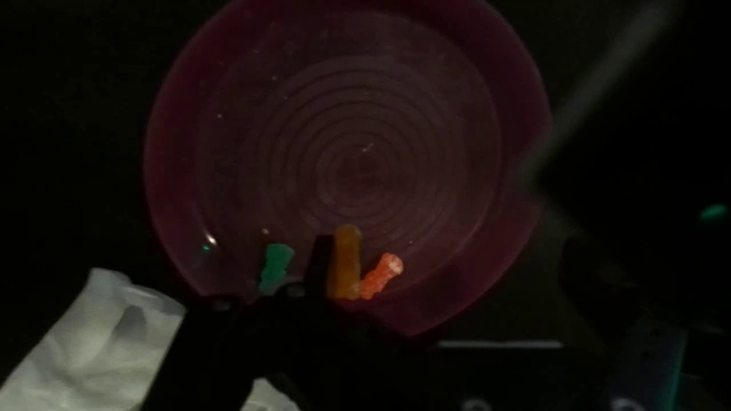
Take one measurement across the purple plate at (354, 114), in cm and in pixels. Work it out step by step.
Real size ≈ 16.9 cm
Opposite edges: (149, 121), (505, 177)
Size in pixels = √((505 − 149)² + (177 − 121)²) = 360 px
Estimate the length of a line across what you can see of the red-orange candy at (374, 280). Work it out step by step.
Real size ≈ 3.3 cm
Opposite edges: (357, 298), (398, 257)
Size in pixels = √((398 − 357)² + (298 − 257)²) = 58 px
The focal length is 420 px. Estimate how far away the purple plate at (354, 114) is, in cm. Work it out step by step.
Distance from the camera = focal length × real size / size in pixels = 420 × 16.9 / 360 = 19.7 cm
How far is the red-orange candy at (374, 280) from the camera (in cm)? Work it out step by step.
Distance from the camera = focal length × real size / size in pixels = 420 × 3.3 / 58 = 23.9 cm
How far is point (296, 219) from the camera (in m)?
0.214
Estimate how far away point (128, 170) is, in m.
0.191
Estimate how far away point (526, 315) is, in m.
0.268
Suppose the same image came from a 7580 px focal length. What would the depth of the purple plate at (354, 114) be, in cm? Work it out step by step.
Distance from the camera = focal length × real size / size in pixels = 7580 × 16.9 / 360 = 355.8 cm
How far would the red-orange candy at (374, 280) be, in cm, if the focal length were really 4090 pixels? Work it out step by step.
Distance from the camera = focal length × real size / size in pixels = 4090 × 3.3 / 58 = 232.7 cm
